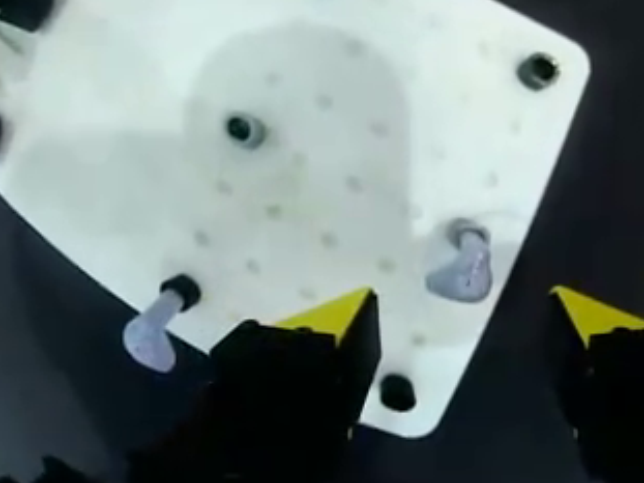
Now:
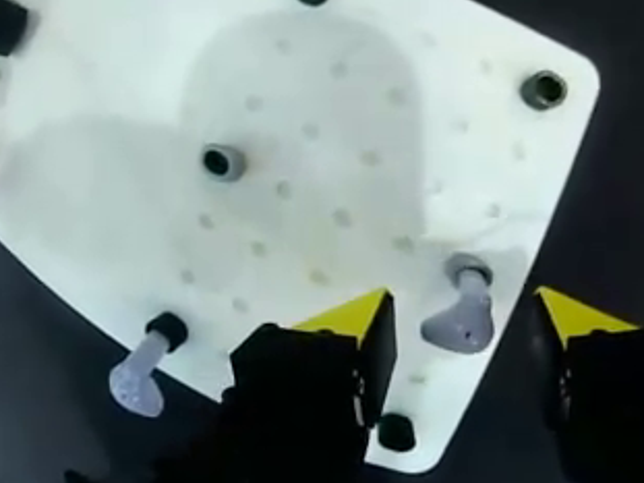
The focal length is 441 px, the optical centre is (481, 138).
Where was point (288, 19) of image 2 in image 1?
[307, 3]
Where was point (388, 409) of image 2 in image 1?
[386, 374]
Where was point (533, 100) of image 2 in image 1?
[528, 80]
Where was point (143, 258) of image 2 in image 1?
[161, 222]
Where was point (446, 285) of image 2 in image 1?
[447, 245]
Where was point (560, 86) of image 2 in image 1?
[553, 67]
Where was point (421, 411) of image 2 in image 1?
[421, 373]
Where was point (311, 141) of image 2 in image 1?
[326, 113]
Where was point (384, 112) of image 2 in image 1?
[393, 88]
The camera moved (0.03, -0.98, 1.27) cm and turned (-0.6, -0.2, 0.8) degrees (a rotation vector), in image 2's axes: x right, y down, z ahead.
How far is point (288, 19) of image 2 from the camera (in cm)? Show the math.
Match in image 1: (307, 3)
Lens distortion: too large to triangulate
Estimated depth: about 12.3 cm
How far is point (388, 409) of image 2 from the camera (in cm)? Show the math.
Match in image 1: (386, 374)
Lens distortion: too large to triangulate
Estimated depth: about 11.9 cm
